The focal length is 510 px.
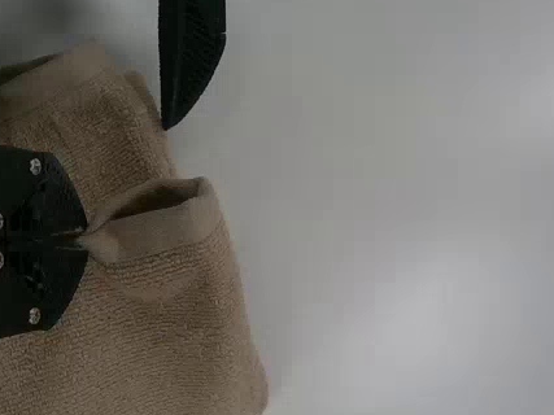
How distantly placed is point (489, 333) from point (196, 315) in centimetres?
28.0

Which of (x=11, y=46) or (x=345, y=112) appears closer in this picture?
(x=11, y=46)

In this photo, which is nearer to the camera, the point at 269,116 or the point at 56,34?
the point at 56,34

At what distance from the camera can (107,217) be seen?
0.229 metres

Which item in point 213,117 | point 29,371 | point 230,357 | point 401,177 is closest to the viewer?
point 29,371

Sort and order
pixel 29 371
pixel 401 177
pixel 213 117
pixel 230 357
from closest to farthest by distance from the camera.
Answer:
1. pixel 29 371
2. pixel 230 357
3. pixel 213 117
4. pixel 401 177

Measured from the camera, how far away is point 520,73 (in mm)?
497

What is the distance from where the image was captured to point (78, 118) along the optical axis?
10.54 inches

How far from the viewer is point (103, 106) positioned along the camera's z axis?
27.2 cm

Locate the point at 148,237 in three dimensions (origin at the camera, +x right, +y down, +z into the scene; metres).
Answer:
(-0.060, 0.014, 0.235)

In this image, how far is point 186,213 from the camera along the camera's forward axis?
0.777 ft

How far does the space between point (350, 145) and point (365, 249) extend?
0.255 ft

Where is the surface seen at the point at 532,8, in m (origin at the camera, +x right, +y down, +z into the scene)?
(0.248, -0.194, 0.517)

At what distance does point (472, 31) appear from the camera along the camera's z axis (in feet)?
1.539

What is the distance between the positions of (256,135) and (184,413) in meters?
0.181

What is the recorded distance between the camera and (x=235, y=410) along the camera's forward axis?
291 millimetres

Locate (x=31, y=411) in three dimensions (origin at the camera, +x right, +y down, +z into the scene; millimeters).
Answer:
(-118, 99, 235)

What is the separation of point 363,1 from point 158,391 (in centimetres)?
32.2

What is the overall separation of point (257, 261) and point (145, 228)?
0.114m

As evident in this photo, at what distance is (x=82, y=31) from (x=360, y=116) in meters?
0.202

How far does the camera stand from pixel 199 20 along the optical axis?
0.847 feet

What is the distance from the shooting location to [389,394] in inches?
14.62

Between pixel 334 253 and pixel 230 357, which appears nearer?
pixel 230 357
